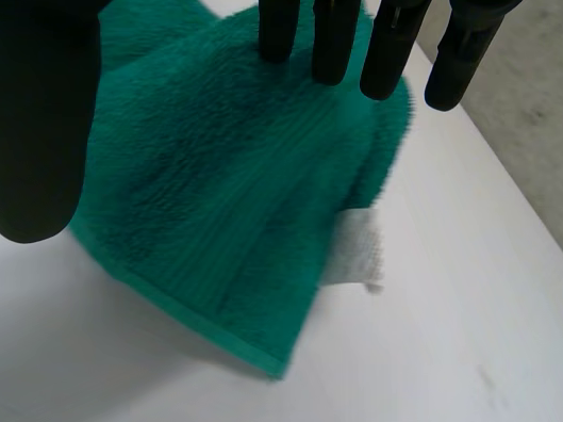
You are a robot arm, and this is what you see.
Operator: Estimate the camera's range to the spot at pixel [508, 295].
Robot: about 428 millimetres
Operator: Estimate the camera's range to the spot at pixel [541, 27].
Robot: about 594 millimetres
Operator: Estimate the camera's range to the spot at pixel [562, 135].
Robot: about 600 millimetres
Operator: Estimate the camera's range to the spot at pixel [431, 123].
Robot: about 544 millimetres
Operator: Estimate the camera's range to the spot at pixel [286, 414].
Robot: about 211 millimetres
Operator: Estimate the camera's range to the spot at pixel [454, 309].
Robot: about 354 millimetres
